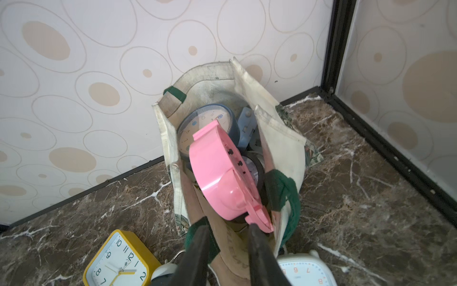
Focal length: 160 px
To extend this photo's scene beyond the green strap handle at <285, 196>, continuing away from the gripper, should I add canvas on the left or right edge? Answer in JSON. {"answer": "right"}
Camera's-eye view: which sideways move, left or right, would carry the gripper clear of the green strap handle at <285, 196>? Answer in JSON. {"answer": "left"}
